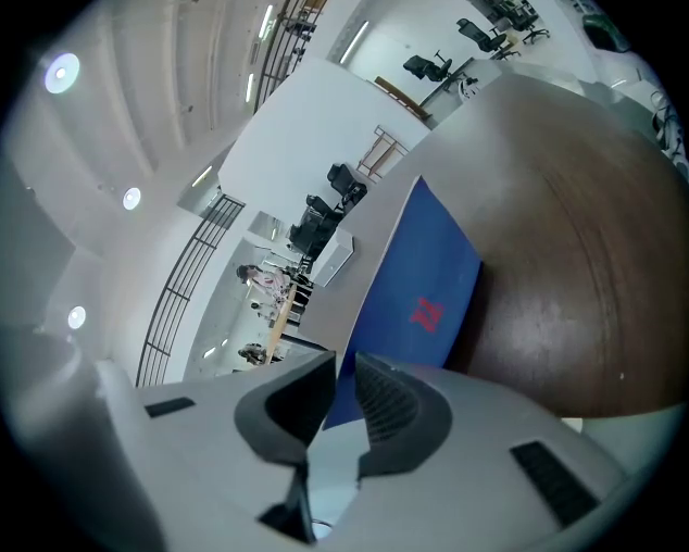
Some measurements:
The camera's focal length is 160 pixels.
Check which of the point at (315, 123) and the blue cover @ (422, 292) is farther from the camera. the point at (315, 123)
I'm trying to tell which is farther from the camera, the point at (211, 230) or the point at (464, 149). the point at (211, 230)
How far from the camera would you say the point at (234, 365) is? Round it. approximately 4.5 m
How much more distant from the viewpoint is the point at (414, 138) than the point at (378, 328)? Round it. approximately 1.7 m
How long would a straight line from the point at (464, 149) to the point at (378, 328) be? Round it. approximately 0.5 m
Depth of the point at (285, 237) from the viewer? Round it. approximately 4.7 m
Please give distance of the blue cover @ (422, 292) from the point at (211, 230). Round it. approximately 5.4 m
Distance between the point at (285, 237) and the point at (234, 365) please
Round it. approximately 4.6 m
